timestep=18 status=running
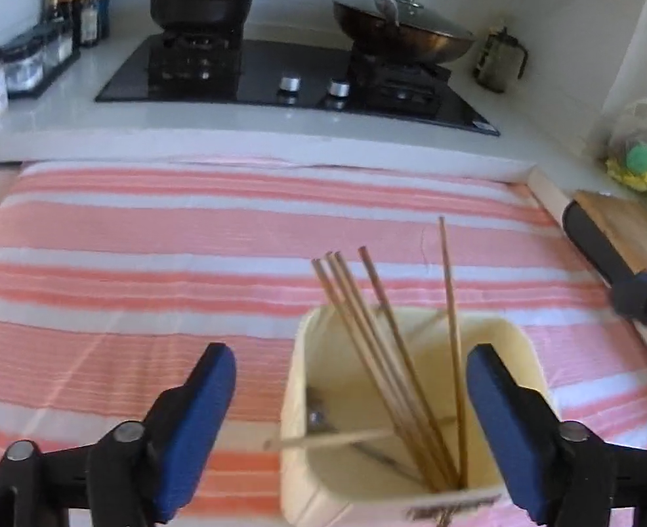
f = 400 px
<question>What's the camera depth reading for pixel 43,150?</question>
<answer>~47.9 centimetres.</answer>
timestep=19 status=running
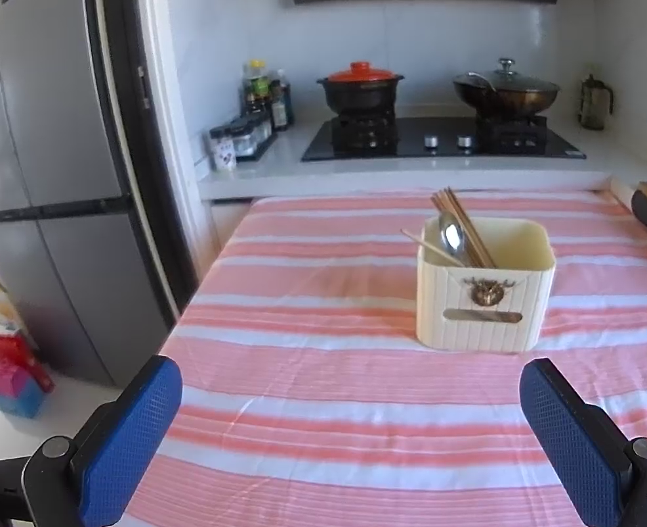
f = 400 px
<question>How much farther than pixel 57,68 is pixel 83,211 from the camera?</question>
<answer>~21.9 centimetres.</answer>
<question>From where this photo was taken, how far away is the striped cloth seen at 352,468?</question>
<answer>~36.6 centimetres.</answer>
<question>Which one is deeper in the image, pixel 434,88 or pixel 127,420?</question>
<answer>Pixel 434,88.</answer>
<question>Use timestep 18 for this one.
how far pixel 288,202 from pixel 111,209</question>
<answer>~23.0 centimetres.</answer>
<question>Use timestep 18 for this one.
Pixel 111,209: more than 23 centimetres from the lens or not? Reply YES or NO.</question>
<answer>YES.</answer>
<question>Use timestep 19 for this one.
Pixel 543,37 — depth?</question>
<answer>~110.1 centimetres.</answer>
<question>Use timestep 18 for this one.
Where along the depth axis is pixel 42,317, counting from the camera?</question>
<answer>~32.4 centimetres.</answer>
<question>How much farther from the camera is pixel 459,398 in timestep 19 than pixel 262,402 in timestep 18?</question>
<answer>9.6 centimetres.</answer>
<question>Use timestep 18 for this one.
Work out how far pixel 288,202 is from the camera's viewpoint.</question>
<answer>~52.5 centimetres.</answer>
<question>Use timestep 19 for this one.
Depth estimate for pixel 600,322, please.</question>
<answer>~46.8 centimetres.</answer>
